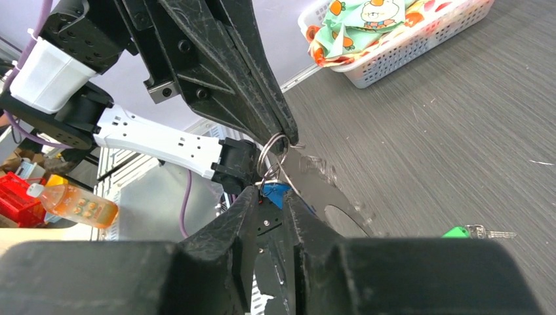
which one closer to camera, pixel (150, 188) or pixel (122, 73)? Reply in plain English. From the camera's viewpoint, the closer of pixel (150, 188) and pixel (122, 73) is pixel (122, 73).
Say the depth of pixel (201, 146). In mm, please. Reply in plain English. In this image, the depth of pixel (201, 146) is roughly 483 millimeters.
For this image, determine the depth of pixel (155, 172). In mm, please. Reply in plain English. As far as I can tell, pixel (155, 172) is 810 millimeters from the camera.
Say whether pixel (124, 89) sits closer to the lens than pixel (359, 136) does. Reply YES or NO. NO.
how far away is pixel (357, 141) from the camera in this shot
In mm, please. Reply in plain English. The z-distance from the camera to pixel (357, 141) is 553 millimeters.
